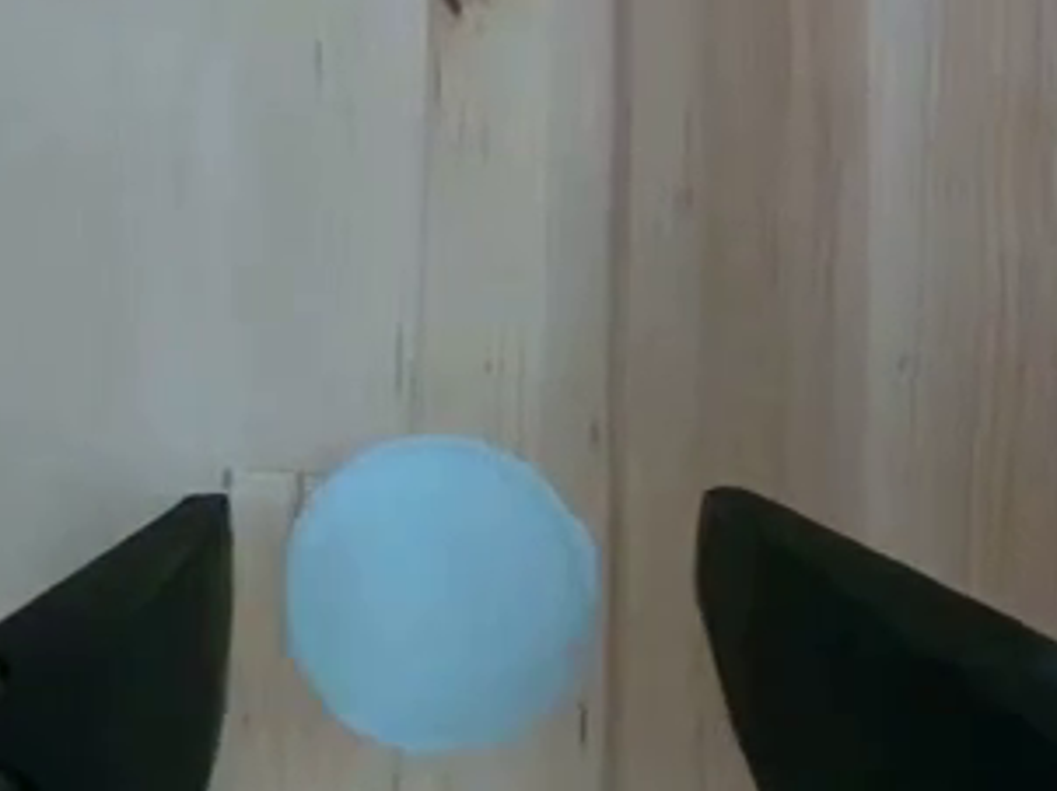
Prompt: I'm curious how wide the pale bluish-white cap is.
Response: 26 mm

